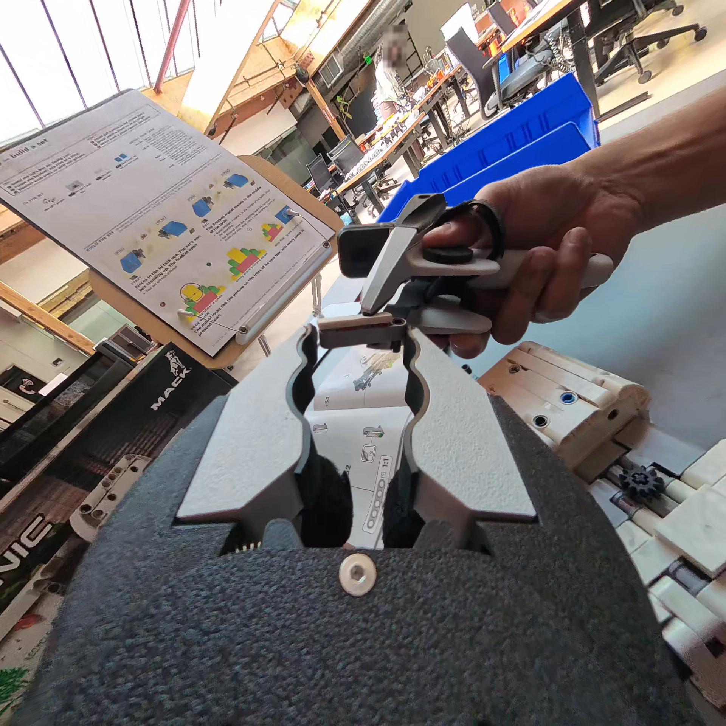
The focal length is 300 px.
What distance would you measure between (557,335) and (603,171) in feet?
0.41

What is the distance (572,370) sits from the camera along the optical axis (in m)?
0.14

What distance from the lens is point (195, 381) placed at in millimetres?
344

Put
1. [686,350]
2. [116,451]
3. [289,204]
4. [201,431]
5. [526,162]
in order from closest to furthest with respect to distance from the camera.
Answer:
1. [201,431]
2. [686,350]
3. [116,451]
4. [526,162]
5. [289,204]

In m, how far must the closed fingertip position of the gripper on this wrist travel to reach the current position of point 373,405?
0.20

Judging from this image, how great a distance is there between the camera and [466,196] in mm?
392

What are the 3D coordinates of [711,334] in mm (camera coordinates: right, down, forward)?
(227, -18, 198)

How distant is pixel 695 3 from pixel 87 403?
5.02 metres

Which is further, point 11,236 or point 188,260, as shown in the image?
point 11,236

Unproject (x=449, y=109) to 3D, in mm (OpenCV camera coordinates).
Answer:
(1358, -3979, 4787)

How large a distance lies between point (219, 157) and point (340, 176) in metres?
4.99

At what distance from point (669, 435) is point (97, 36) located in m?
8.21

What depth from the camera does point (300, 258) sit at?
48.3 centimetres

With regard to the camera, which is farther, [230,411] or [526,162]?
[526,162]

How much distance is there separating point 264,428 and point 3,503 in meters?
0.32

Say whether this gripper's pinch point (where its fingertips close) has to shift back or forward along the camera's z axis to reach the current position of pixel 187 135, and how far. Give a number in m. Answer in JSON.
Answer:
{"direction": "forward", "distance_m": 0.361}

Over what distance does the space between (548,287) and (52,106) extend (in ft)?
26.76

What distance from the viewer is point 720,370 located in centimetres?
18.3

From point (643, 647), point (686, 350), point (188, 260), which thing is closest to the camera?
point (643, 647)

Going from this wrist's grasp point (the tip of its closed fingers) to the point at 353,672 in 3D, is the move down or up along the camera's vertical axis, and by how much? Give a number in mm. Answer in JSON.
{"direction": "down", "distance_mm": 55}

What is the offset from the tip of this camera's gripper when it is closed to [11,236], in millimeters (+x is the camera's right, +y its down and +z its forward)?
(-5648, -2024, 4742)

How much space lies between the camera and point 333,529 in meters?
0.24

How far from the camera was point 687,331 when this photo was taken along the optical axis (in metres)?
0.21

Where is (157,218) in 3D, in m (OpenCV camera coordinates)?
(-0.306, -0.214, 0.452)

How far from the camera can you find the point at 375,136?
3866 millimetres

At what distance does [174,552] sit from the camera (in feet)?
0.18

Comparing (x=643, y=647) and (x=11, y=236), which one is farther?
(x=11, y=236)
